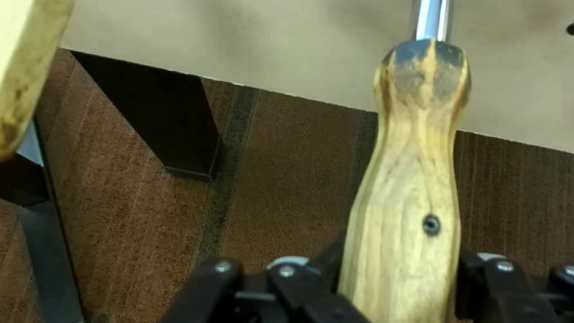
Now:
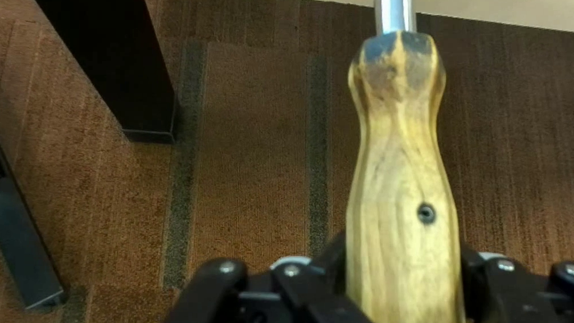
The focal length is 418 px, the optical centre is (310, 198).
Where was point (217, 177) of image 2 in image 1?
[249, 222]
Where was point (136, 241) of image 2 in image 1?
[161, 276]
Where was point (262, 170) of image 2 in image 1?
[295, 220]
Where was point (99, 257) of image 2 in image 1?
[124, 288]
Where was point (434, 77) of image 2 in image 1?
moved
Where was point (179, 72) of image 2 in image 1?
[228, 110]
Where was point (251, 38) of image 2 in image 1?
hidden
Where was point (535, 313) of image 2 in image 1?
on the gripper
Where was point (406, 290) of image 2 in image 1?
moved
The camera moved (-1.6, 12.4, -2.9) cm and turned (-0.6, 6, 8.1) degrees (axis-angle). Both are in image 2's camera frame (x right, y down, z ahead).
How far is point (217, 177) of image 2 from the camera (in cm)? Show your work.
In image 1: (249, 222)
Lens distortion: small
Corrected for the turn = (249, 222) rotated by (0.6, -6, -8.1) degrees = (207, 230)
Shift in y = 230 - 177 = 53 px
Pixels from centre = 230 - 198 = 32 px
Depth = (focal length · move down - pixels from centre · move ahead) / shift = (418 · 12.4 - 32 · (-2.9)) / 53 = (5183.2 - (-92.8)) / 53 = 5276 / 53 = 99.5 cm
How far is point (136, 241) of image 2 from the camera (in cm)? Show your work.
In image 1: (161, 276)
Lens distortion: small
Corrected for the turn = (161, 276) rotated by (0.6, -6, -8.1) degrees = (123, 299)
Shift in y = 299 - 241 = 58 px
Pixels from centre = 299 - 198 = 101 px
Depth = (focal length · move down - pixels from centre · move ahead) / shift = (418 · 12.4 - 101 · (-2.9)) / 58 = (5183.2 - (-292.9)) / 58 = 5476.1 / 58 = 94.4 cm
